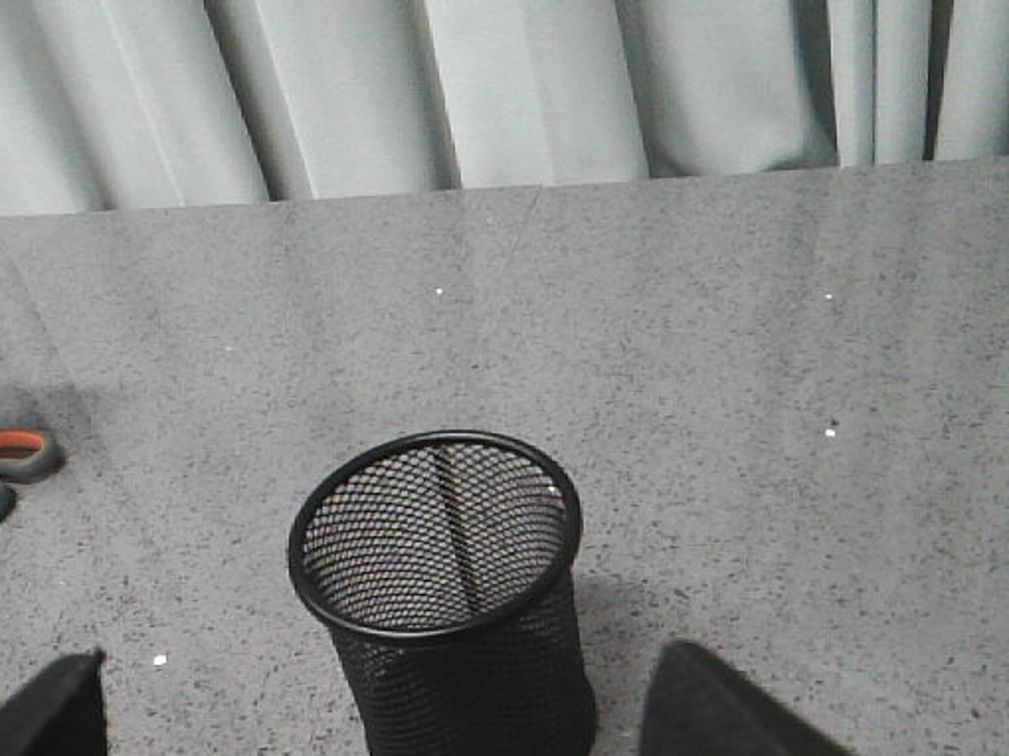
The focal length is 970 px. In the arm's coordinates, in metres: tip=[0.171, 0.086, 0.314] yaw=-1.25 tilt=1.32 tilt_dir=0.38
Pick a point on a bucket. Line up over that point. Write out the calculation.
Bucket: pixel (465, 634)
Spot straight below the gripper: below the image
Gap right in the image ≈ -0.002 m
Gap up in the image ≈ 0.108 m
Image right, in the arm's axes = (cos(yaw), sin(yaw)) = (cos(-1.25), sin(-1.25)) = (0.315, -0.949)
Image up, in the arm's axes = (-sin(yaw), cos(yaw)) = (0.949, 0.315)
Move = gap right × image right + gap up × image up = -0.002 × (0.315, -0.949) + 0.108 × (0.949, 0.315) = (0.102, 0.036) m
Goal = tip + move = (0.171, 0.086) + (0.102, 0.036) = (0.273, 0.122) m
Distance to move = √(0.102² + 0.036²) = 0.108 m
Lined up to begin with (within 0.02 m)? 0.108 ≥ 0.02, so no
